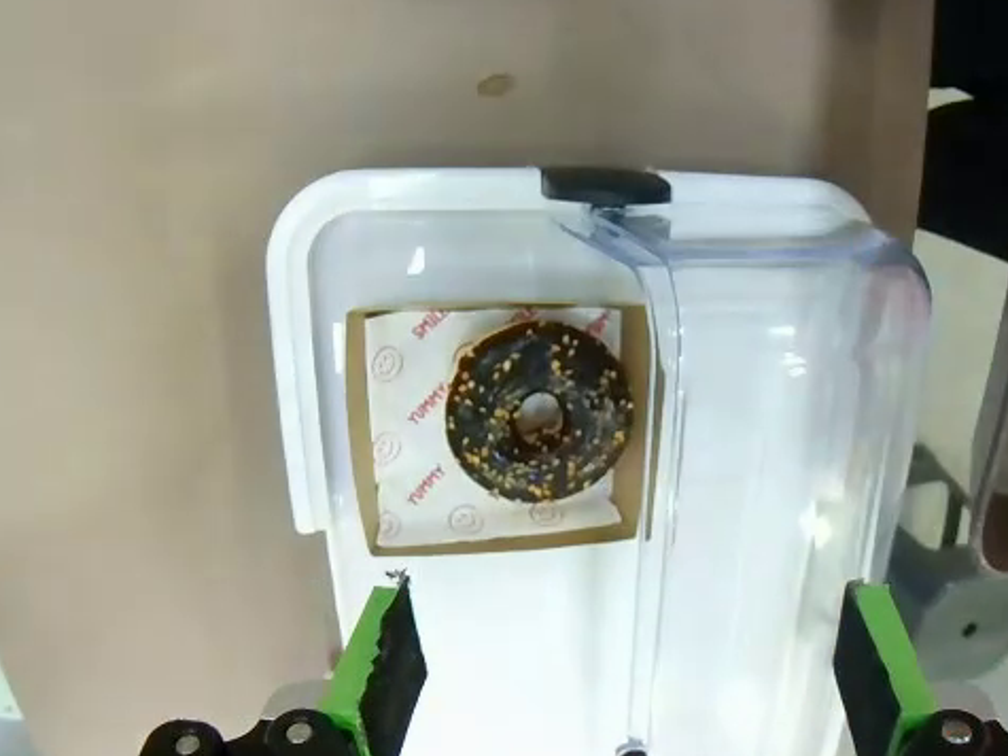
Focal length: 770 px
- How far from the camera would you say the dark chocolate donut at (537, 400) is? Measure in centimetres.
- That's 37.5 cm.
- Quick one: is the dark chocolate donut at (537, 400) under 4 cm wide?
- nope
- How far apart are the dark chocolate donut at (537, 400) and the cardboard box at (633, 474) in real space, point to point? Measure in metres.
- It's about 0.066 m.
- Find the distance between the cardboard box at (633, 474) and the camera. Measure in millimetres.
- Its depth is about 400 mm.
